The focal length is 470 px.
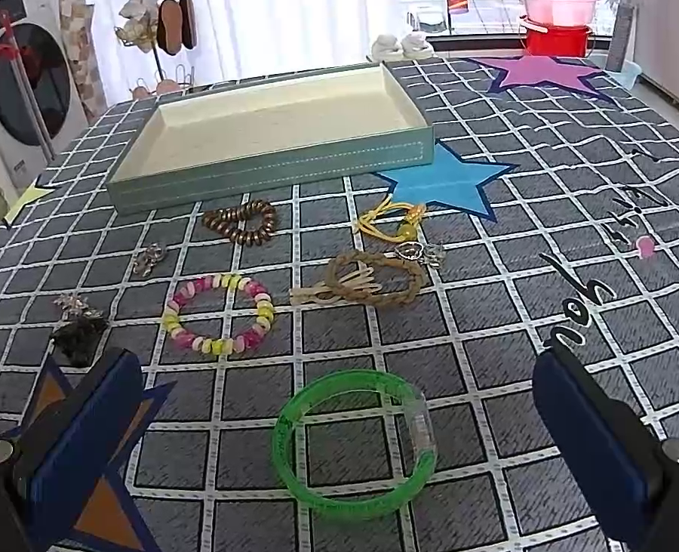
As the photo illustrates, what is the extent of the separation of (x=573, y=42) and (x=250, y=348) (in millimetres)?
2037

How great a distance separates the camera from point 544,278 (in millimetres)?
270

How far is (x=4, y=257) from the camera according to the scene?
36.2 centimetres

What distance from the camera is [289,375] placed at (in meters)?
0.24

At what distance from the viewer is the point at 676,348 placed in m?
0.21

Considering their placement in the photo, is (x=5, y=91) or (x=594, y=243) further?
(x=5, y=91)

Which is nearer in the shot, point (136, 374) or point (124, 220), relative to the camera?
point (136, 374)

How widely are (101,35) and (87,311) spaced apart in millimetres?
2160

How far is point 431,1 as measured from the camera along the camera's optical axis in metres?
1.88

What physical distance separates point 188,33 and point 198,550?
2.05 metres

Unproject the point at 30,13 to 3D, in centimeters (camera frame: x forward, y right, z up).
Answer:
(131.3, -123.6, 99.1)

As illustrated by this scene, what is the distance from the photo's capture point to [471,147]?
40.5cm

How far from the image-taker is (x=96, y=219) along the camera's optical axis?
15.28 inches

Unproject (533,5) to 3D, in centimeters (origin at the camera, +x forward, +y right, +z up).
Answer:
(162.7, 85.3, 113.9)

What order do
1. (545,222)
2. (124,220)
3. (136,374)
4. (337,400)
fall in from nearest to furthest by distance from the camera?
(136,374), (337,400), (545,222), (124,220)

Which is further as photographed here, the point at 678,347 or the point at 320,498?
the point at 678,347

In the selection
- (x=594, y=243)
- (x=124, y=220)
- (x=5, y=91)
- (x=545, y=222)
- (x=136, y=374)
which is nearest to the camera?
(x=136, y=374)

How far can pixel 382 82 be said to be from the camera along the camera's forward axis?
529mm

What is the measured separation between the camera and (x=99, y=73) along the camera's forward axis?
1924 millimetres

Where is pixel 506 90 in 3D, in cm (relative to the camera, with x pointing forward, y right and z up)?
(50.3, 20.4, 22.0)

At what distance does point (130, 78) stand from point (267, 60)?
2.291 ft

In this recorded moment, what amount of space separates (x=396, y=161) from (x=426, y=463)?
0.27 m

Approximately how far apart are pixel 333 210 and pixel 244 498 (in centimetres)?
22.5
